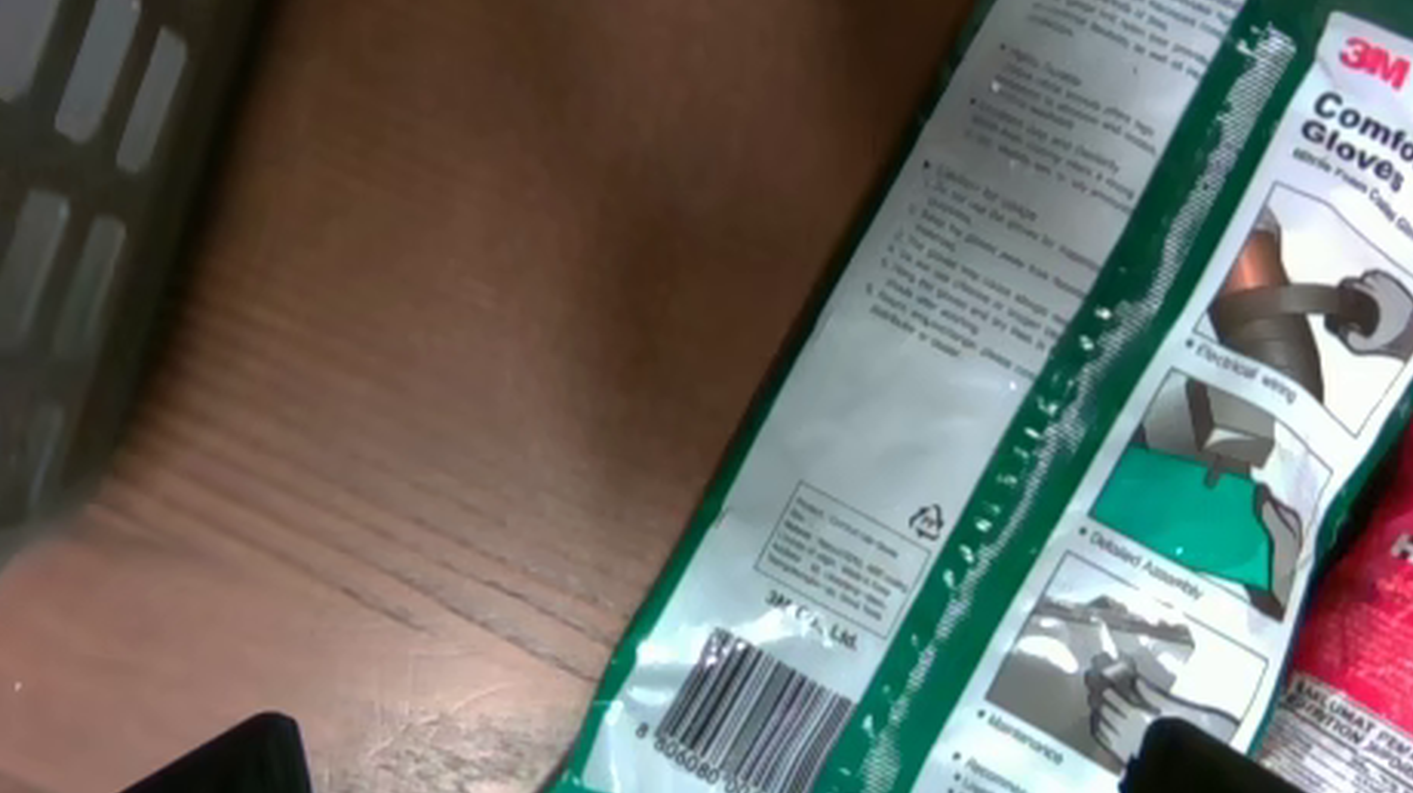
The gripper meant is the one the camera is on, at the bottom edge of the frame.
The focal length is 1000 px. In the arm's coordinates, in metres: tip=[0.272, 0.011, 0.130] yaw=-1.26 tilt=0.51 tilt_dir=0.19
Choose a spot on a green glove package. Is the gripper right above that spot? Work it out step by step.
Green glove package: pixel (1273, 78)
Where the gripper would land: (658, 605)
Offset right in the image ≈ 0.136 m
Offset up in the image ≈ 0.120 m
Image right, in the arm's axes = (cos(yaw), sin(yaw)) = (cos(-1.26), sin(-1.26)) = (0.306, -0.952)
Image up, in the arm's axes = (-sin(yaw), cos(yaw)) = (0.952, 0.306)
Move = offset right × image right + offset up × image up = 0.136 × (0.306, -0.952) + 0.120 × (0.952, 0.306) = (0.156, -0.093) m
Goal = tip + move = (0.272, 0.011) + (0.156, -0.093) = (0.428, -0.082) m
Distance to move = √(0.156² + (-0.093)²) = 0.182 m
Lined up (within 0.02 m)? 0.182 ≥ 0.02, so no
